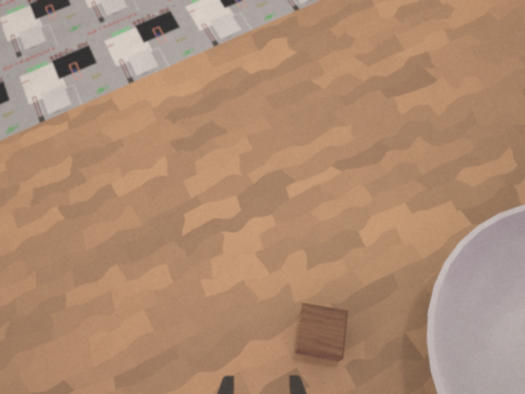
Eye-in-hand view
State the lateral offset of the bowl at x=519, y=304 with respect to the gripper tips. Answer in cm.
16.2 centimetres right
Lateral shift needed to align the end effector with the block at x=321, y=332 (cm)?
3.6 centimetres right
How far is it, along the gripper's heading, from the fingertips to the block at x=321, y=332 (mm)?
About 104 millimetres
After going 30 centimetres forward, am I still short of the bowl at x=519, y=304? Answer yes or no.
No
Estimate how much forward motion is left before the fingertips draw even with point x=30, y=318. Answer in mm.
About 144 millimetres
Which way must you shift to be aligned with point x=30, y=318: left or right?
Left
